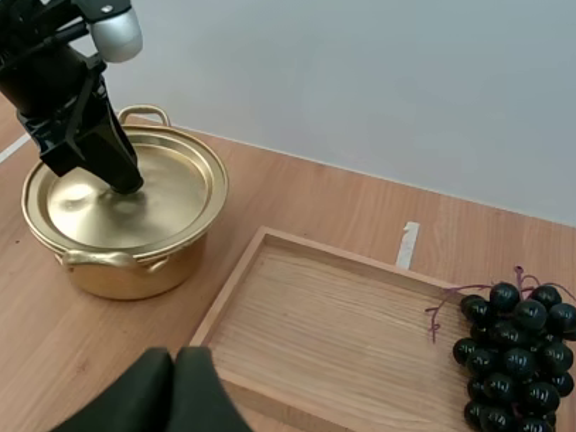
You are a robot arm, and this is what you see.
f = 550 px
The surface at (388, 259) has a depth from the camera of 51.7 cm.
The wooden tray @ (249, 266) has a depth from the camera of 47.5 cm.
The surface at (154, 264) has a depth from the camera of 41.3 cm.
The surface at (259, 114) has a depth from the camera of 60.9 cm.
